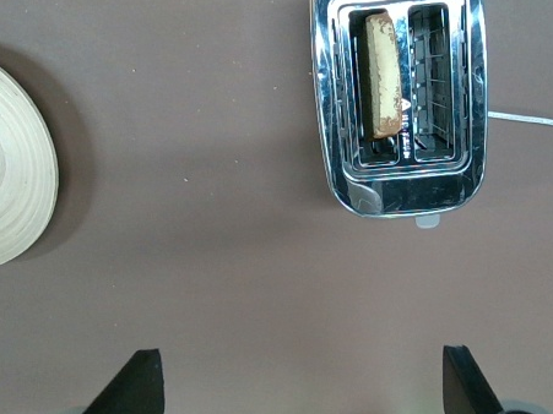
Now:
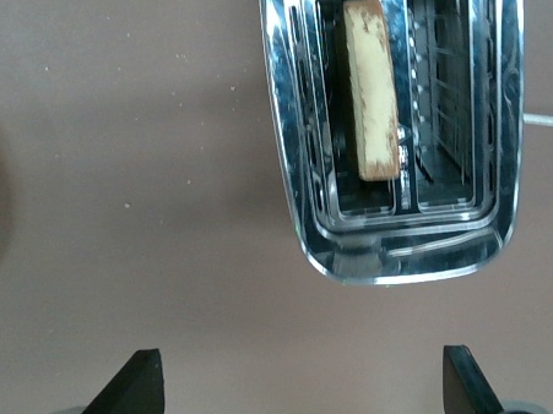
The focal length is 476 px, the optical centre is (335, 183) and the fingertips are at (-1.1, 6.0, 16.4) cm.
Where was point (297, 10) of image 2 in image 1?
[335, 21]
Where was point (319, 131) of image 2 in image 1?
[347, 105]
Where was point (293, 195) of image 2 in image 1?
[327, 147]
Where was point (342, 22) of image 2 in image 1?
[365, 30]
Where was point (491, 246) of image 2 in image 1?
[467, 190]
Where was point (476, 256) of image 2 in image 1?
[457, 198]
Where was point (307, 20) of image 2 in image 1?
[341, 27]
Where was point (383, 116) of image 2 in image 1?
[392, 86]
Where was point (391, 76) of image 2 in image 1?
[397, 61]
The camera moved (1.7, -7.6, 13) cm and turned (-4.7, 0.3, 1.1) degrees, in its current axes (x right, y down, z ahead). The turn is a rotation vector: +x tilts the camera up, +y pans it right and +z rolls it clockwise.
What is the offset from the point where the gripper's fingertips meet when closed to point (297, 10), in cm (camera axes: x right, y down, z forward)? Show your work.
Match in image 1: (335, 21)
Lens distortion: small
Without the rotation = (335, 21) rotated by (4.7, -0.3, -1.1) degrees = (329, -24)
Shift in y = -24 - 10 = -34 px
Pixels from centre = -24 - 183 = -207 px
Depth = (focal length * move down - pixels from centre * move ahead) / shift = (476 * (-7.6) - (-207) * 13) / (-34) = (-3617.6 - (-2691)) / (-34) = -926.6 / (-34) = 27.3 cm
Right of the camera = (x - centre x) * depth / focal length = (297 - 335) * 27.3 / 476 = -2.2 cm
Down from the camera = (y - centre y) * depth / focal length = (10 - 183) * 27.3 / 476 = -9.9 cm
From the fingertips = (right, down, depth) - fingertips = (-2.2, -9.9, 27.3) - (-1.1, 6.0, 16.4) = (-1.1, -15.9, 10.9) cm
Between the fingers? no
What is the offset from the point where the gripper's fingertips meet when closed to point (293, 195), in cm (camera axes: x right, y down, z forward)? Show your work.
Match in image 1: (327, 147)
Lens distortion: small
Without the rotation = (327, 147) rotated by (4.7, -0.3, -1.1) degrees = (323, 108)
Shift in y = 108 - 195 = -87 px
Pixels from centre = 108 - 183 = -75 px
Depth = (focal length * move down - pixels from centre * move ahead) / shift = (476 * (-7.6) - (-75) * 13) / (-87) = (-3617.6 - (-975)) / (-87) = -2642.6 / (-87) = 30.4 cm
Right of the camera = (x - centre x) * depth / focal length = (293 - 335) * 30.4 / 476 = -2.7 cm
Down from the camera = (y - centre y) * depth / focal length = (195 - 183) * 30.4 / 476 = 0.8 cm
From the fingertips = (right, down, depth) - fingertips = (-2.7, 0.8, 30.4) - (-1.1, 6.0, 16.4) = (-1.6, -5.2, 14.0) cm
Between the fingers? no
